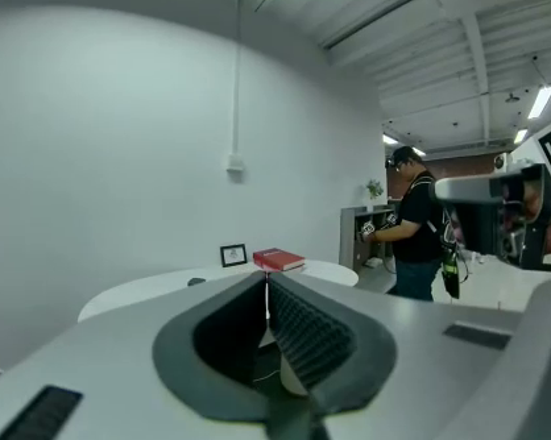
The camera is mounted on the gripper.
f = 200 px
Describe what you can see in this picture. Past your dark gripper fingers, a red item and a small framed picture sit on a white table by a plain wall, while a person in a black shirt and cap stands on the right.
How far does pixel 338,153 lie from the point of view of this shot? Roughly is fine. approx. 1.6 metres
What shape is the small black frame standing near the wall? Rectangular
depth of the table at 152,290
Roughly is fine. approx. 0.7 metres
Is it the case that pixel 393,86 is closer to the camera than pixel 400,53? no
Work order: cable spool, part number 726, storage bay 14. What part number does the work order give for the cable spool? The cable spool's part number is 726.
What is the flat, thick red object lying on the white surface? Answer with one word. Book
